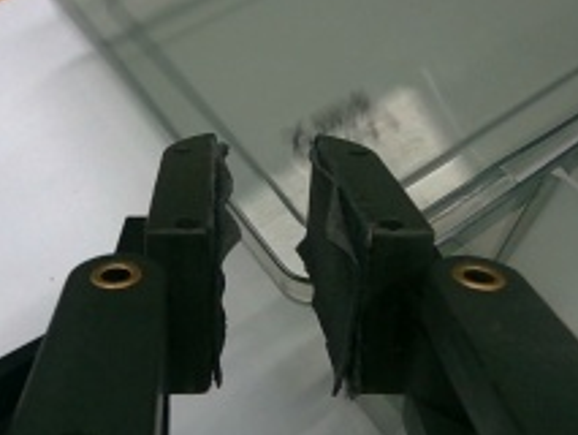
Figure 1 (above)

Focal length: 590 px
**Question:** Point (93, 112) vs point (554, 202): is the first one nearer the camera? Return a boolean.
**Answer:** False

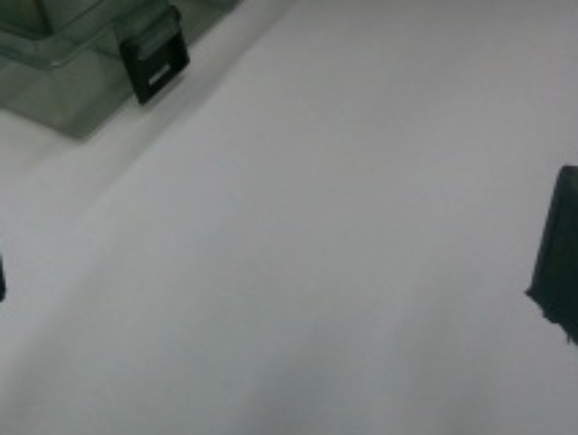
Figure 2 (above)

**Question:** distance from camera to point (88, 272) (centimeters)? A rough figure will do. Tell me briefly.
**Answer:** 16 cm.

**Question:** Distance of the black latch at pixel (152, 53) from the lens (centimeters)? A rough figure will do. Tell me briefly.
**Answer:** The black latch at pixel (152, 53) sits about 20 cm away.

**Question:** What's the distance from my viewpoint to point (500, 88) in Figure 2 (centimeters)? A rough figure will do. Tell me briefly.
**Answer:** Estimated at 21 cm.

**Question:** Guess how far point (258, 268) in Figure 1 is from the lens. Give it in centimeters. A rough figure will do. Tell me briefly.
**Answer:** Its depth is about 15 cm.

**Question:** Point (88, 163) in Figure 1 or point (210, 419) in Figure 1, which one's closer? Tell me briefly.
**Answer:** Looks like point (210, 419) in Figure 1.

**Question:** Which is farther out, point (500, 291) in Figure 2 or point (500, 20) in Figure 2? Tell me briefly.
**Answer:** Point (500, 20) in Figure 2 is further.

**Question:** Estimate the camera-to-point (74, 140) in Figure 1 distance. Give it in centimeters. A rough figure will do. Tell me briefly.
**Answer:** Looks like 17 cm.

